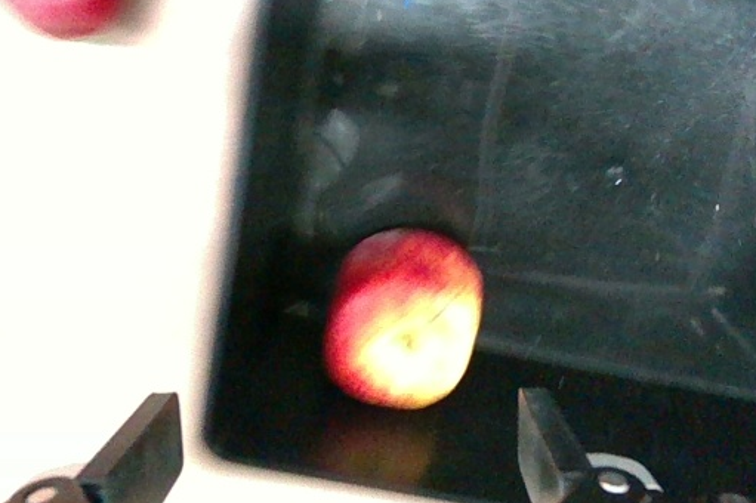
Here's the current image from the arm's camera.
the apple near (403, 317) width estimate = 6 cm
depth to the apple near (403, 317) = 23 cm
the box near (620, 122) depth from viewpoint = 27 cm
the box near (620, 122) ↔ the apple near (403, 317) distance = 14 cm
